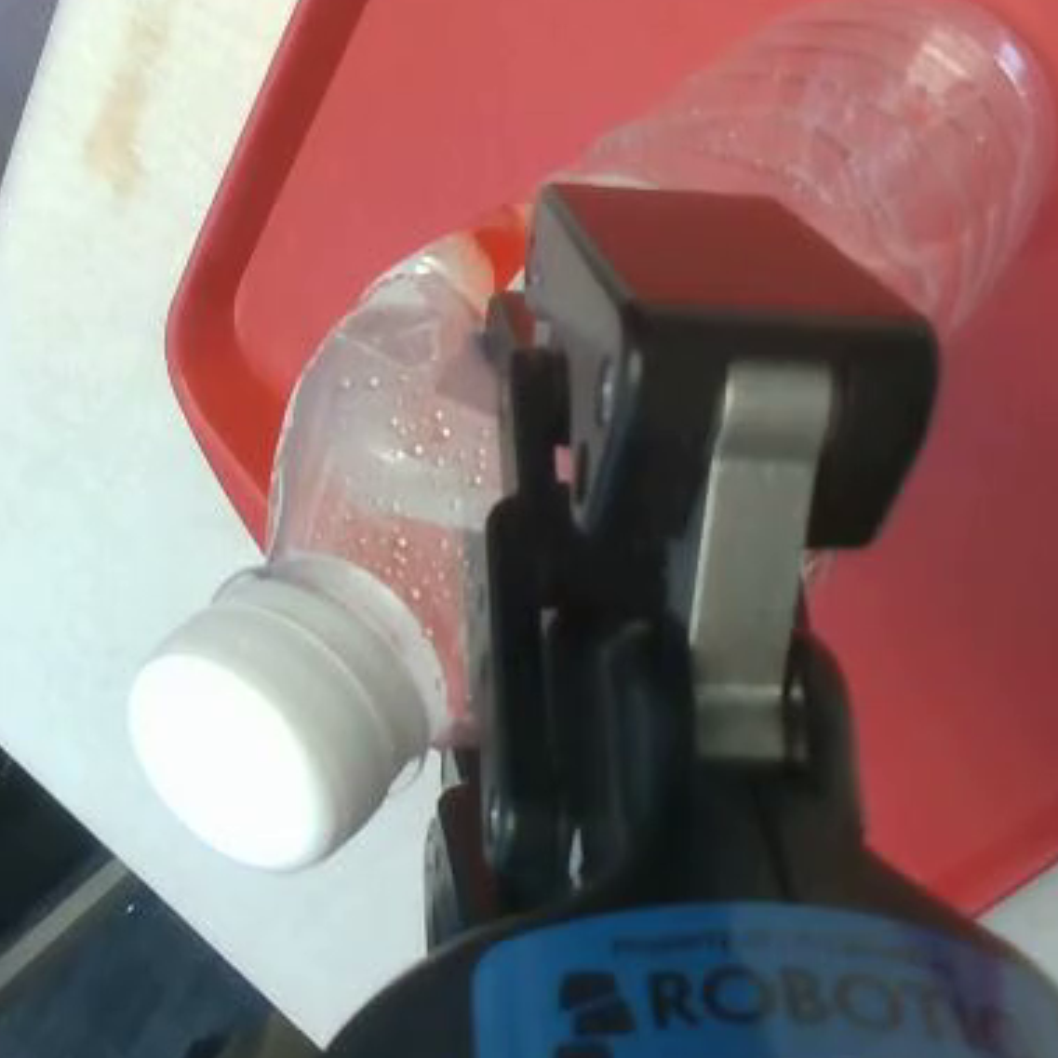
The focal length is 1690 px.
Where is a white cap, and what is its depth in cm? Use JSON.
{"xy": [274, 713], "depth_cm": 18.2}
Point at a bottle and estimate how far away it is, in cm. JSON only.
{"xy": [889, 113], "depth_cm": 29.0}
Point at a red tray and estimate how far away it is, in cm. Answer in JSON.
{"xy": [1037, 621], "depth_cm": 38.0}
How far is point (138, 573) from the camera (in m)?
0.555
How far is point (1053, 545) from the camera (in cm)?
36.8
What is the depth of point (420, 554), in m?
0.208
